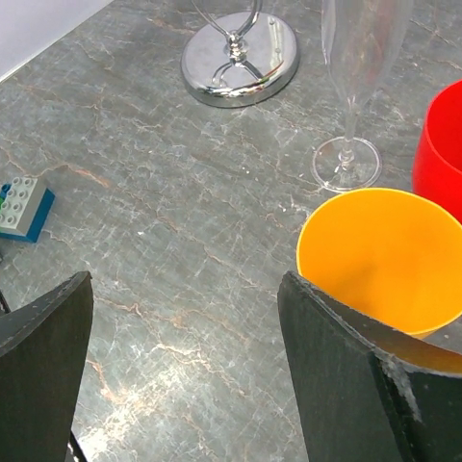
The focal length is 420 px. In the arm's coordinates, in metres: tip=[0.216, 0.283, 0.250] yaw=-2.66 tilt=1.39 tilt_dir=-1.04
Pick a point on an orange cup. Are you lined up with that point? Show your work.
Orange cup: pixel (385, 249)
Going straight down, the gripper lands at: (253, 381)
Gap right in the picture ~ 0.099 m
Gap up in the picture ~ 0.058 m
Picture right, in the arm's axes = (cos(yaw), sin(yaw)) = (cos(-2.66), sin(-2.66)) = (-0.886, -0.463)
Picture up, in the arm's axes = (-sin(yaw), cos(yaw)) = (0.463, -0.886)
Move = gap right * picture right + gap up * picture up = 0.099 * (-0.886, -0.463) + 0.058 * (0.463, -0.886) = (-0.061, -0.097) m
Goal = tip + move = (0.216, 0.283) + (-0.061, -0.097) = (0.155, 0.186) m
Distance to move = sqrt((-0.061)**2 + (-0.097)**2) = 0.115 m
Lined up (within 0.02 m)? 0.115 >= 0.02, so no
